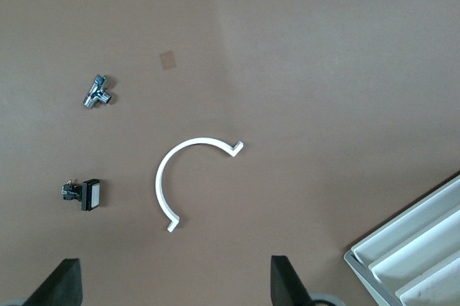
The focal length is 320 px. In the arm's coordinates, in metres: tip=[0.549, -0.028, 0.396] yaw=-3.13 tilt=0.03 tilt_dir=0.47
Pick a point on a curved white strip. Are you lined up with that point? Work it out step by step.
Curved white strip: at (199, 141)
Spot straight below the gripper: (197, 155)
Gap right in the picture ≈ 0.004 m
Gap up in the picture ≈ 0.026 m
Picture right, in the arm's axes = (cos(yaw), sin(yaw)) = (cos(-3.13), sin(-3.13)) = (-1.000, -0.012)
Picture up, in the arm's axes = (-sin(yaw), cos(yaw)) = (0.012, -1.000)
Move = gap right × picture right + gap up × picture up = 0.004 × (-1.000, -0.012) + 0.026 × (0.012, -1.000) = (-0.004, -0.026) m
Target = tip + move = (0.549, -0.028) + (-0.004, -0.026) = (0.545, -0.054) m
Length of the move = √((-0.004)² + (-0.026)²) = 0.026 m
Lined up (within 0.02 m)? 0.026 ≥ 0.02, so no
